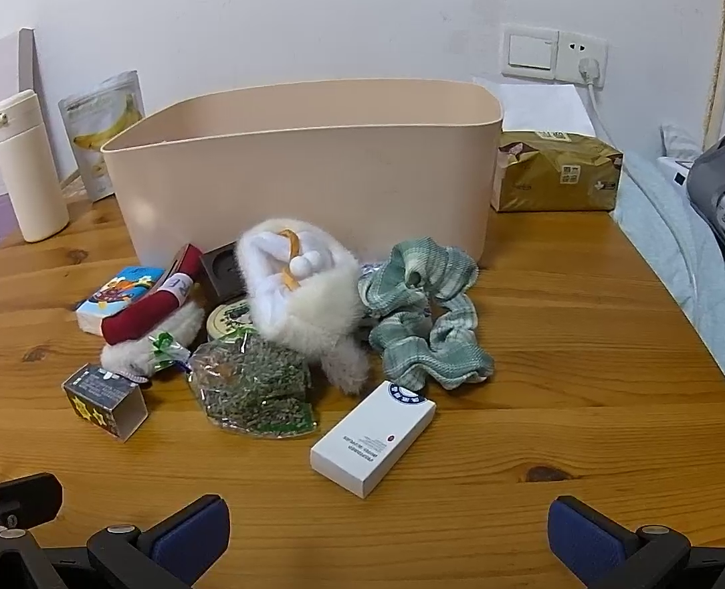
- What depth would a depth sensor at the camera report for pixel 578,225?
- roughly 17.5 inches
- Estimate the distance from the camera to pixel 437,519.
- roughly 7.9 inches
- Depth to pixel 450,77, please.
- roughly 28.8 inches
- whats closer to the camera pixel 648,387 or pixel 326,42
- pixel 648,387
